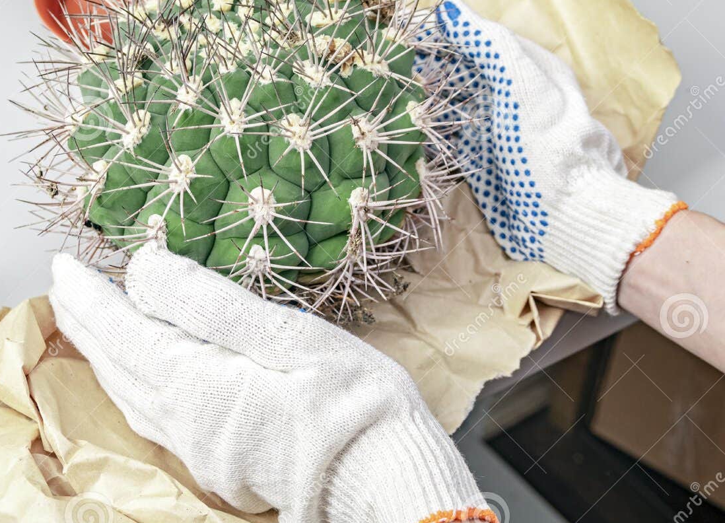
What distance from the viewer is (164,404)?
49 centimetres

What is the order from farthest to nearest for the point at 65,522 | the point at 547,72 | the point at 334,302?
the point at 547,72, the point at 334,302, the point at 65,522

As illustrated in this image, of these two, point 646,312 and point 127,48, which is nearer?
point 127,48

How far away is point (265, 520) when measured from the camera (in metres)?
0.53

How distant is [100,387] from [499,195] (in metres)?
0.32

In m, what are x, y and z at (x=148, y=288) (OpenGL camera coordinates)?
(-0.12, -0.02, -0.49)

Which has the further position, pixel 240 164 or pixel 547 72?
pixel 547 72

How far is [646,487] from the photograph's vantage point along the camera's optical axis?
0.77m

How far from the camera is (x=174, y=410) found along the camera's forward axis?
49 cm

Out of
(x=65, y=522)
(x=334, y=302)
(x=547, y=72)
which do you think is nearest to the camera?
(x=65, y=522)

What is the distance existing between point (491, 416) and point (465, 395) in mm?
81

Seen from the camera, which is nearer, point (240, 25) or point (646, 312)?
point (240, 25)

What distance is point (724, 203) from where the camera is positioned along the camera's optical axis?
0.67 m

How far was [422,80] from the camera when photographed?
56cm

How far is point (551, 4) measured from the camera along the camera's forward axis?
27.7 inches

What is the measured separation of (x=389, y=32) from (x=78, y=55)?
198 millimetres

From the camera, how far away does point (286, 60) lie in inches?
19.1

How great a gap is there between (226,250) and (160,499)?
5.6 inches

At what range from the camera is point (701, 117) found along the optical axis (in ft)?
2.35

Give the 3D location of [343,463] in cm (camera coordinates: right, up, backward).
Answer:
(-1, -11, -50)

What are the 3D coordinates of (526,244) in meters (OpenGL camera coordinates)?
(0.12, 0.01, -0.66)

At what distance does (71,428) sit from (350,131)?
0.78 ft

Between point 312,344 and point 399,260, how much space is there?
118mm
